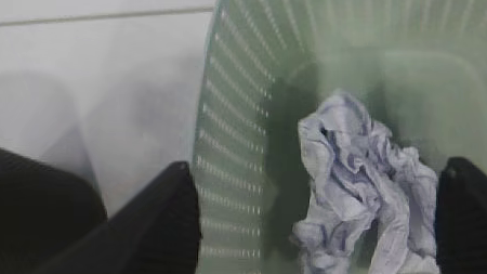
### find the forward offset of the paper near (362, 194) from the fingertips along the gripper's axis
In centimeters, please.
10.0

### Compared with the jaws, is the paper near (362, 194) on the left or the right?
right

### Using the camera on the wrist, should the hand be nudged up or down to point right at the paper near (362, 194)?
down

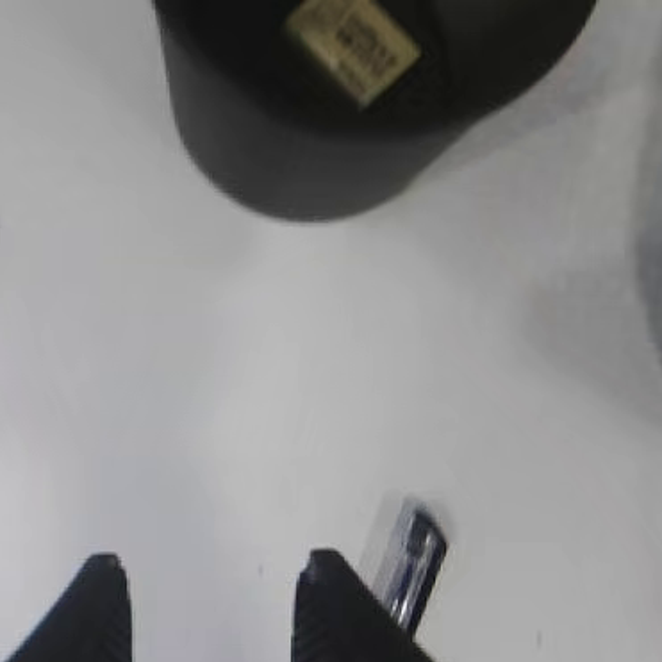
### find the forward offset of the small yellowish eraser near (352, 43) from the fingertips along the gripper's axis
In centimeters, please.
15.1

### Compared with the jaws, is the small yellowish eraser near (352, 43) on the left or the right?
right

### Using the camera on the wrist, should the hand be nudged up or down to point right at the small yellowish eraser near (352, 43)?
up

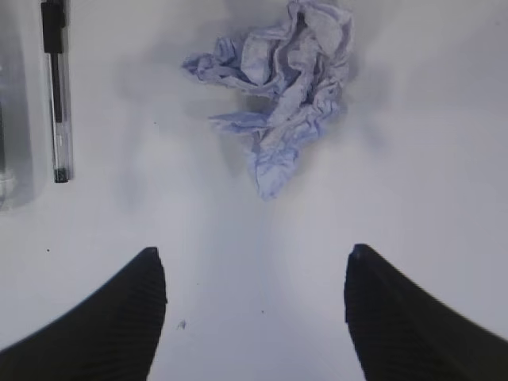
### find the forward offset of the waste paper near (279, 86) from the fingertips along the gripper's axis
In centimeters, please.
11.0

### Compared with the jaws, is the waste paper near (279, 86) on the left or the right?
right

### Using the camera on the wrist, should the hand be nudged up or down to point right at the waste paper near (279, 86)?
up

